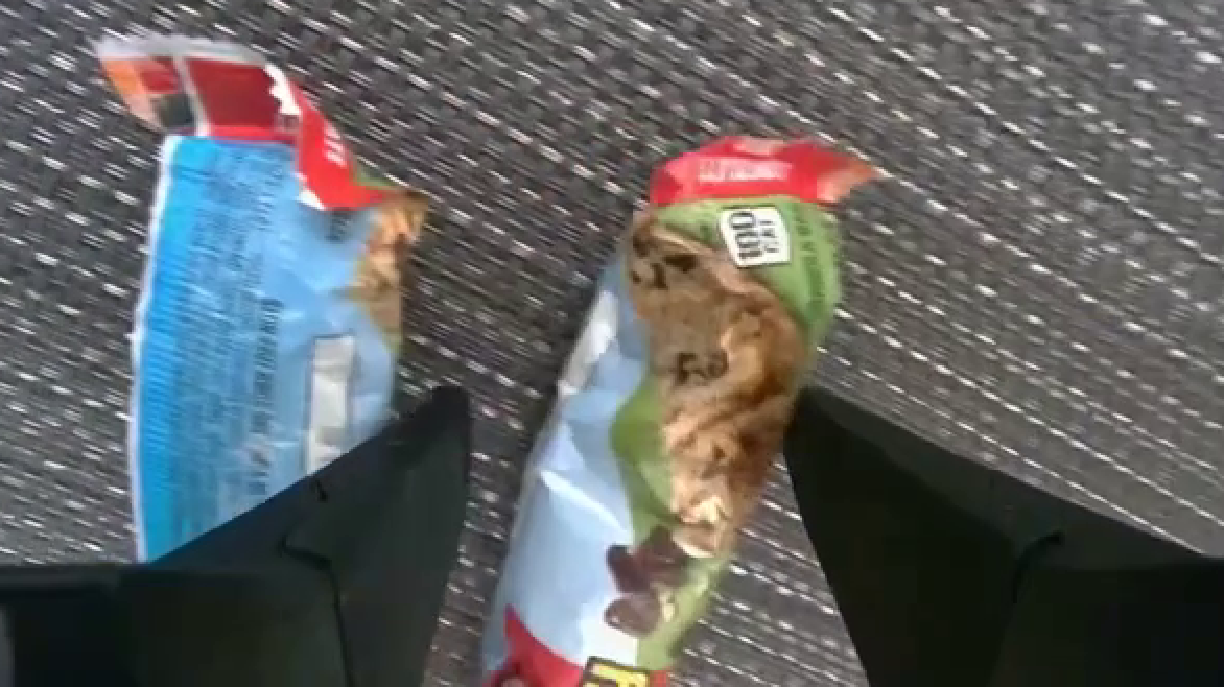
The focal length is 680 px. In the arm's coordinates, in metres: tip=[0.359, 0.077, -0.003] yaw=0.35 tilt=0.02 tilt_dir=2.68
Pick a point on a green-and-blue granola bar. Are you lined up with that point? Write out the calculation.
Green-and-blue granola bar: at (692, 406)
Spot straight below the gripper: (644, 420)
Gap right in the picture ~ 0.005 m
Gap up in the picture ~ 0.011 m
Picture right, in the arm's axes = (cos(yaw), sin(yaw)) = (cos(0.35), sin(0.35)) = (0.939, 0.343)
Picture up, in the arm's axes = (-sin(yaw), cos(yaw)) = (-0.343, 0.939)
Move = gap right * picture right + gap up * picture up = 0.005 * (0.939, 0.343) + 0.011 * (-0.343, 0.939) = (0.001, 0.012) m
Target = tip + move = (0.359, 0.077) + (0.001, 0.012) = (0.360, 0.089) m
Distance to move = sqrt(0.001**2 + 0.012**2) = 0.012 m
Lined up (within 0.02 m)? 0.012 < 0.02, so yes
